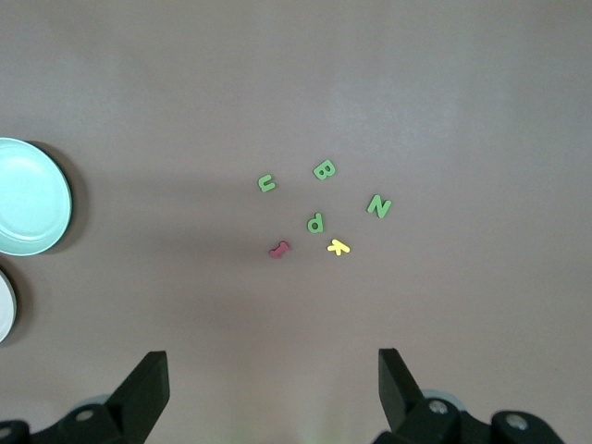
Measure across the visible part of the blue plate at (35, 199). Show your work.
Actual span ≈ 17.7 cm
Edges: (36, 147), (36, 253)
Apparent span = 253 - 147 = 106 px
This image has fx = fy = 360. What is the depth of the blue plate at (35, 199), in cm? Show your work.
Depth = focal length * actual span / apparent span = 360 * 17.7 / 106 = 60.1 cm
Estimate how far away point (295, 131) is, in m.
0.56
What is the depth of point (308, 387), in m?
0.65
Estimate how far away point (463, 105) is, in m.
0.55
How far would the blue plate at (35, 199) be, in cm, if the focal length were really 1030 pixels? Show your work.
Depth = focal length * actual span / apparent span = 1030 * 17.7 / 106 = 172.0 cm
